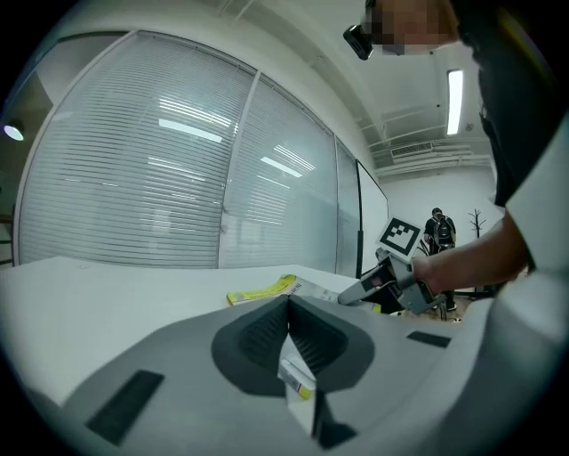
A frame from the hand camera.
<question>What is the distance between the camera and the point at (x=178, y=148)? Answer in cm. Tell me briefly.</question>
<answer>The z-distance from the camera to the point at (x=178, y=148) is 46.3 cm.</answer>
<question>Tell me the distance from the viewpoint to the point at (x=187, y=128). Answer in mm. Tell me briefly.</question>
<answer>The point at (x=187, y=128) is at a depth of 477 mm.</answer>
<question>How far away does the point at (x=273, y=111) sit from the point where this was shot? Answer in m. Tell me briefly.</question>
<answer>The point at (x=273, y=111) appears at a camera distance of 0.816 m.</answer>
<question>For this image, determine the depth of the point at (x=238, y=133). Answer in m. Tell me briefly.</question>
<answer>Looking through the camera, the point at (x=238, y=133) is about 0.647 m away.</answer>
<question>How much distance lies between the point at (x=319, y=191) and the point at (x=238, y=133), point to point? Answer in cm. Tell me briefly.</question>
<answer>Measured in 3D, the distance from the point at (x=319, y=191) to the point at (x=238, y=133) is 76.9 cm.</answer>
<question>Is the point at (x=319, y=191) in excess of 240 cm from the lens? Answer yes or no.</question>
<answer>No.</answer>
